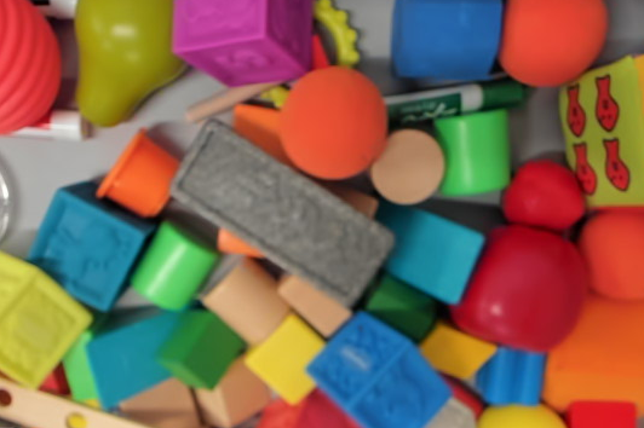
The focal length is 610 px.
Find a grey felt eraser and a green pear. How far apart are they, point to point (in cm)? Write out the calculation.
Grey felt eraser: pixel (281, 212), depth ≈ 34.7 cm
Green pear: pixel (120, 48), depth ≈ 32.8 cm
Offset in the image plane ≈ 12.0 cm
Depth offset = 34.7 − 32.8 = 1.9 cm
Straight-line distance = √(offset in the image plane² + depth offset²) = √(12.0² + 1.9²) = 12.1 cm
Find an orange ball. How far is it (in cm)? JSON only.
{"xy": [332, 121], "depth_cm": 32.0}
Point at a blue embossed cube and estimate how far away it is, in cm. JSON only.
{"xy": [378, 379], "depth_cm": 34.3}
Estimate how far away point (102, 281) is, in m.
0.363
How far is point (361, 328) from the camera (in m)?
0.378
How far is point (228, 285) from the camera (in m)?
0.378
